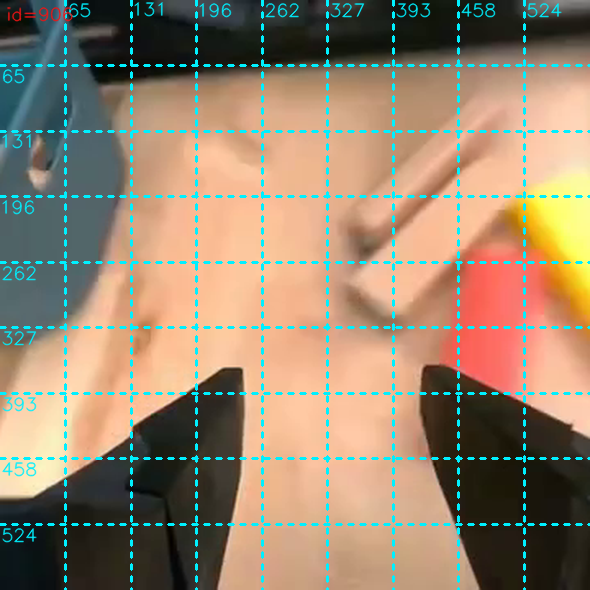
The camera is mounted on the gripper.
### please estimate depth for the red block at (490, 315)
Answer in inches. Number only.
7.0

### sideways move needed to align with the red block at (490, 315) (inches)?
right: 2.3

